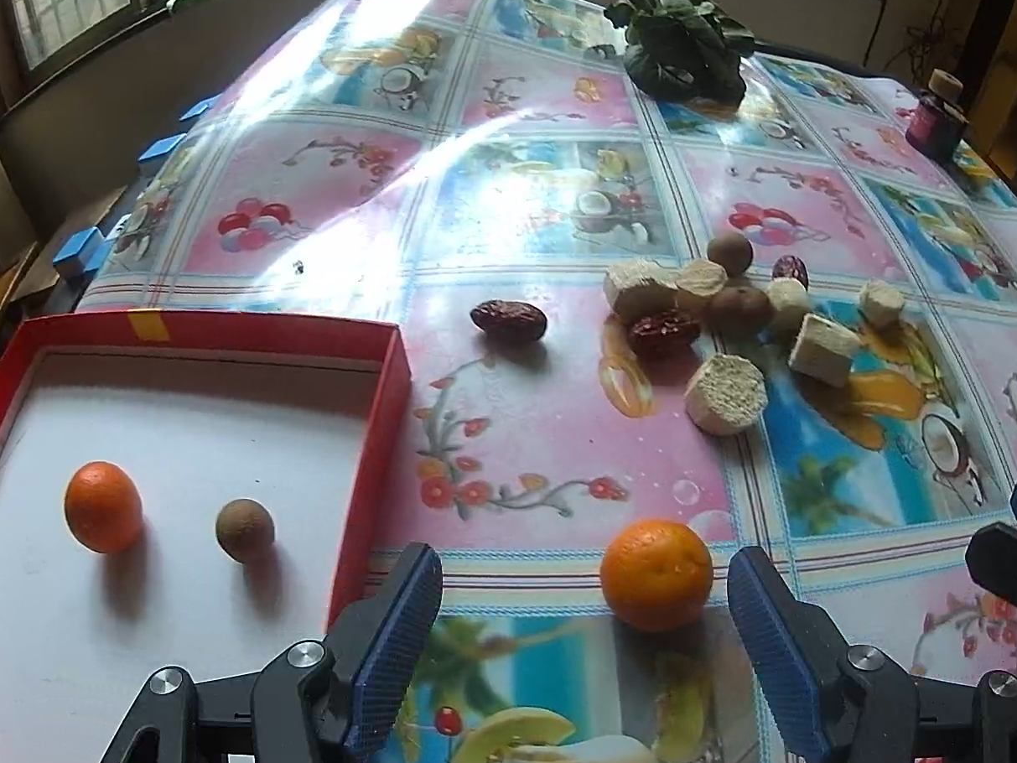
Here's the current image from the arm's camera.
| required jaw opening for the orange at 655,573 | 3.3 centimetres. |
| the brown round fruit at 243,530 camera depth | 13.8 centimetres. |
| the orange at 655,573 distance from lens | 13.9 centimetres. |
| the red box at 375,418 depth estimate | 15.7 centimetres. |
